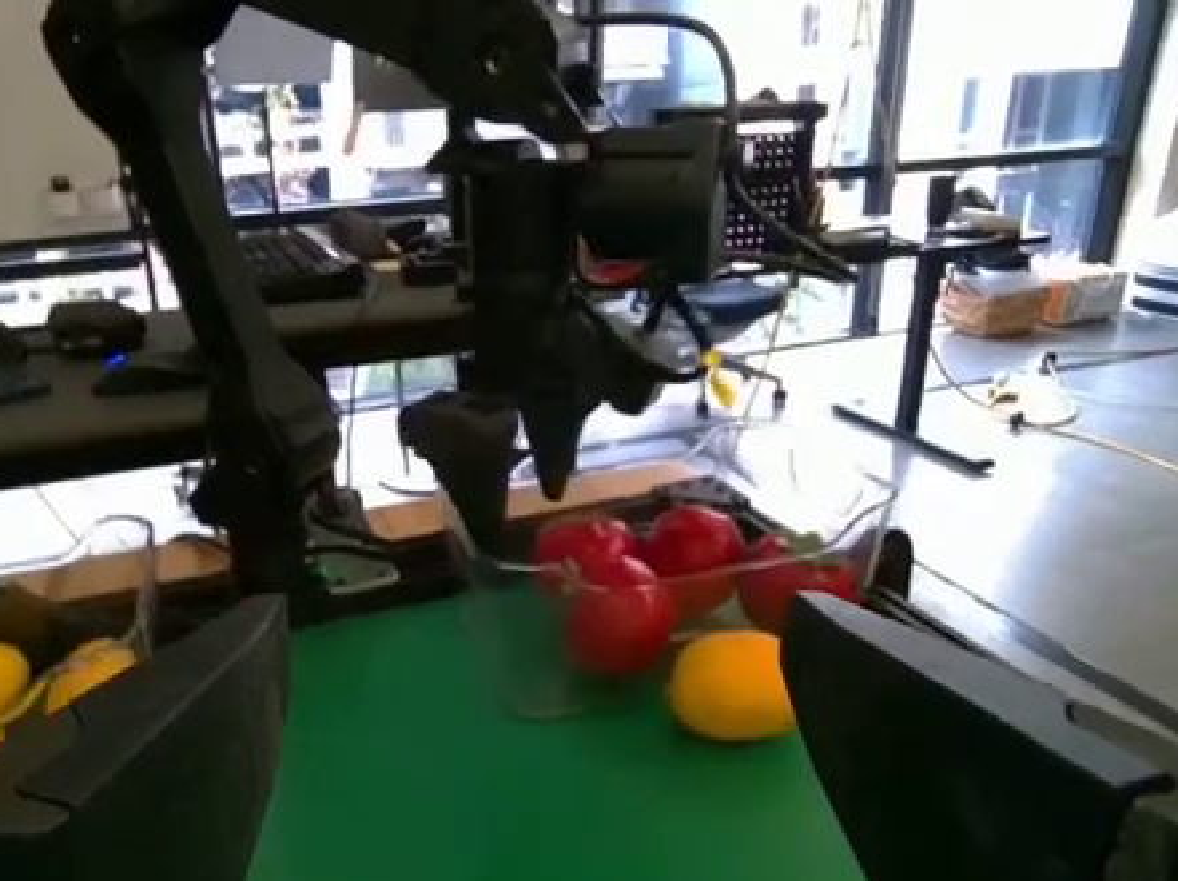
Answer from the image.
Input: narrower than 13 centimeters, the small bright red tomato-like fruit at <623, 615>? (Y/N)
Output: Y
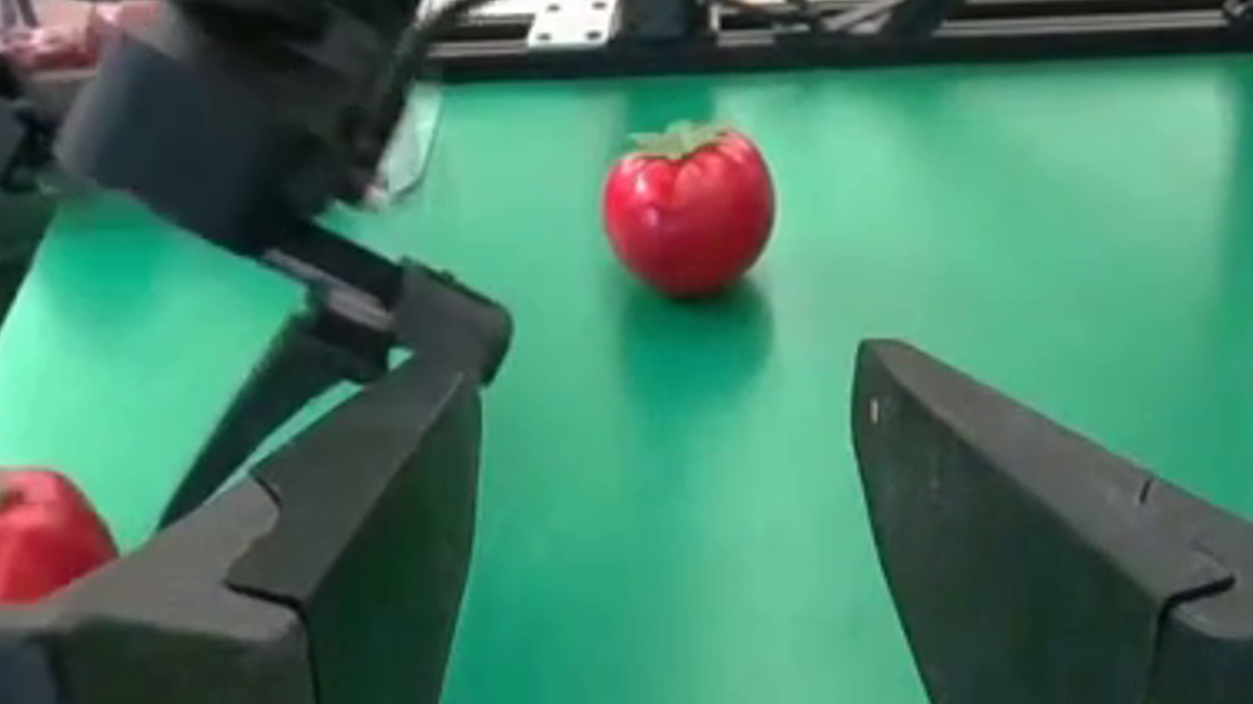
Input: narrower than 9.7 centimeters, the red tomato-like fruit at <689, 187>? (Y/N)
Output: Y
